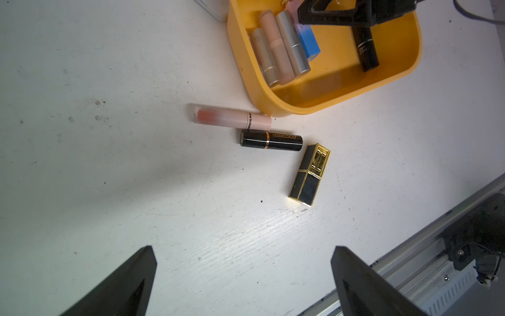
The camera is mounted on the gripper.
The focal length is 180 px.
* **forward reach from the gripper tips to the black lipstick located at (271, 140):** 13.5 cm
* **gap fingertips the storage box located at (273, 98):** 12.6 cm
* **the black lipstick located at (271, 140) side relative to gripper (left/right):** right
